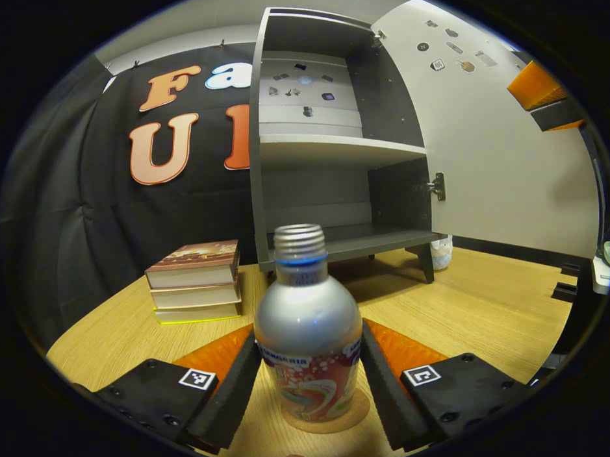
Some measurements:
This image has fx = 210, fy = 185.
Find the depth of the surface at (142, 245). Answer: About 61.9 cm
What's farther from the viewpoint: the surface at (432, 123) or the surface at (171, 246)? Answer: The surface at (171, 246)
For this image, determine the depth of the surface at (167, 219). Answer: About 62.4 cm
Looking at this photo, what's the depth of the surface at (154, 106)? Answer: About 54.5 cm
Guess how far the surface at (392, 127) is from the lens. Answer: About 44.9 cm
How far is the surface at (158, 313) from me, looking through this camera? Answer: About 29.2 cm
